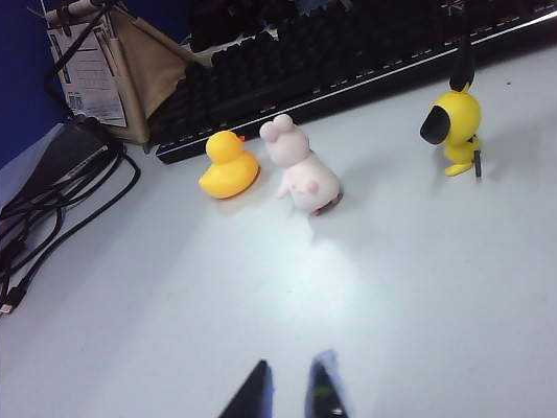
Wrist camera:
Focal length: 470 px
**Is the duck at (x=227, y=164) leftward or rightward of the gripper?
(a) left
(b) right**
a

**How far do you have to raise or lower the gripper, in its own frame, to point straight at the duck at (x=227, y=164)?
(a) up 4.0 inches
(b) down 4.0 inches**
b

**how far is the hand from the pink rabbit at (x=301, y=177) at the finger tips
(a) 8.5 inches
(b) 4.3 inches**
a

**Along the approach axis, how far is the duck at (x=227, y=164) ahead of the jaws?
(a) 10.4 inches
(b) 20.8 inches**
a

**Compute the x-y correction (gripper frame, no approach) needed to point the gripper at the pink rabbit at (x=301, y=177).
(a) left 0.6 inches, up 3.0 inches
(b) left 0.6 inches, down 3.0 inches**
b

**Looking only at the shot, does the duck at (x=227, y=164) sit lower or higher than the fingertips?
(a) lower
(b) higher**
b

